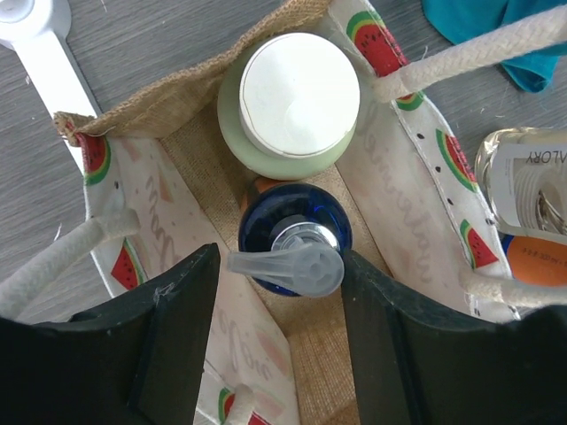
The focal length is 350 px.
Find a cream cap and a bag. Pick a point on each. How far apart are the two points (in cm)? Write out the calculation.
Cream cap: at (299, 93), depth ≈ 13.1 cm
Bag: at (133, 107), depth ≈ 13.6 cm
Gap across the image ≈ 6.6 cm
Depth gap = 13.6 - 13.1 = 0.5 cm
Distance = √(gap across the image² + depth gap²) = √(6.6² + 0.5²) = 6.6 cm
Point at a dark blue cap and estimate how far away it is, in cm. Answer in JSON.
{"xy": [259, 220], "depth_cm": 15.4}
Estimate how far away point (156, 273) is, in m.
0.18
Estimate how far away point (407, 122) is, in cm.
16.5
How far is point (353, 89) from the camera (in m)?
0.13
